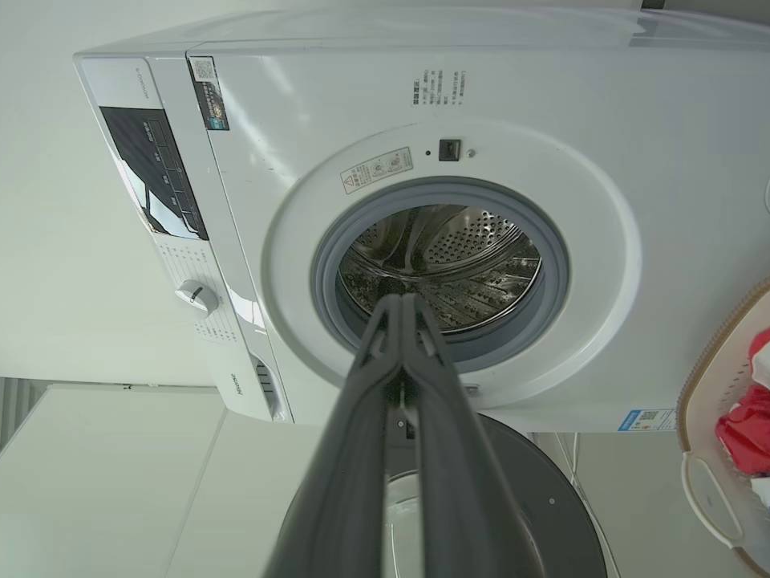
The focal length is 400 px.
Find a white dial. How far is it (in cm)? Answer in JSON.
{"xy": [194, 294], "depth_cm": 53.1}
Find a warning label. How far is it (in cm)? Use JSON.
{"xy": [394, 161], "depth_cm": 41.8}
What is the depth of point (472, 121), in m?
0.38
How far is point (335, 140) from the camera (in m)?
0.39
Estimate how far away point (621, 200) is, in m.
0.42
